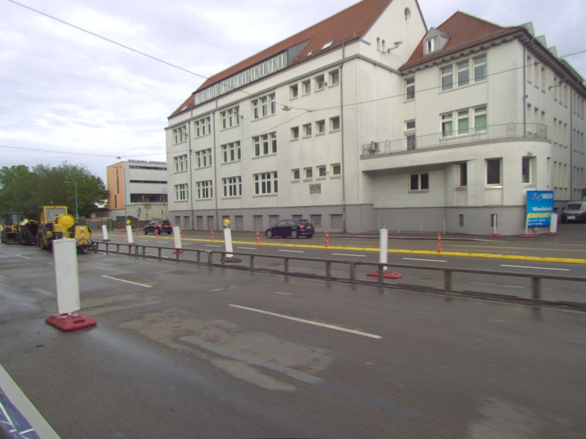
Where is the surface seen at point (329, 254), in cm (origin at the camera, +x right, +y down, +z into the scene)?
(151, 144, 1546)

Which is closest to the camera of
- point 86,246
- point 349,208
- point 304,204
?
point 86,246

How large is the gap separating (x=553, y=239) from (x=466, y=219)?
15.6 ft

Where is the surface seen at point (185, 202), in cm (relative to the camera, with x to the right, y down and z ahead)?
(-1424, -218, 4794)

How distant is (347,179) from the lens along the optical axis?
29366 mm

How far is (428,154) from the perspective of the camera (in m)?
25.2

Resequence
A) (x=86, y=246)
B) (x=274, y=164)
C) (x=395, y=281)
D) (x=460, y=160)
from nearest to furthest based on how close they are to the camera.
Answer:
(x=395, y=281) → (x=86, y=246) → (x=460, y=160) → (x=274, y=164)

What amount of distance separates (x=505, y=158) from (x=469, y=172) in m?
6.08

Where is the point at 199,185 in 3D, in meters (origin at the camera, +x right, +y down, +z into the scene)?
(-11.75, -4.15, 45.31)

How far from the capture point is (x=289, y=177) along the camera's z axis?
34.0 m

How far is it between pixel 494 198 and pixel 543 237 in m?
3.70

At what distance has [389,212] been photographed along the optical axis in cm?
2897

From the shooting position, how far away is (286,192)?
112 ft

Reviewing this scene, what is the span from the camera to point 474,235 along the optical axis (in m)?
23.5

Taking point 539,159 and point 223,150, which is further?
point 223,150

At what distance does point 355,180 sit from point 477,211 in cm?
898

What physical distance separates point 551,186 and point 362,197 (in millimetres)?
12218

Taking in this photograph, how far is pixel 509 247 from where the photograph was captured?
59.3 feet

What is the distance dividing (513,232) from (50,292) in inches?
931

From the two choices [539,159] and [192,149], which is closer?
[539,159]

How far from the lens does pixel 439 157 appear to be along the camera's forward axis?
81.2 ft

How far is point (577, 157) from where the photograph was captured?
3858 cm
